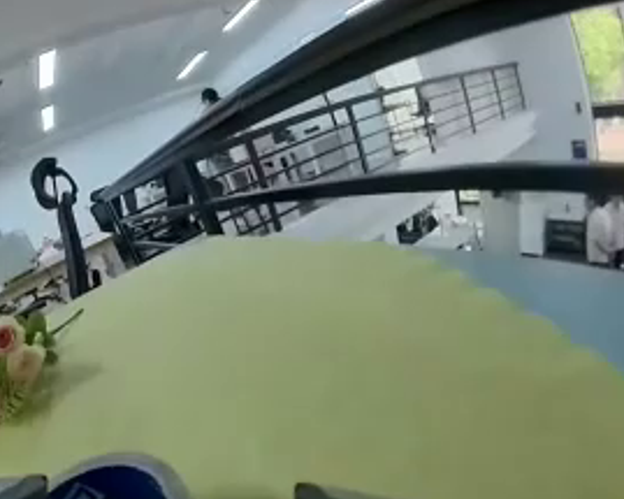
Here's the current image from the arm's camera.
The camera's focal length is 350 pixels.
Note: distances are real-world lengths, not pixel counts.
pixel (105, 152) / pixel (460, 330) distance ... 6131 mm
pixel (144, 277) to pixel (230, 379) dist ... 411 mm
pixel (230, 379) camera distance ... 235 mm
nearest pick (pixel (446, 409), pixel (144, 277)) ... pixel (446, 409)
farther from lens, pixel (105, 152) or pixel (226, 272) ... pixel (105, 152)
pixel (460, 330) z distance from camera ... 237 mm
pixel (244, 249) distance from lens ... 549 mm
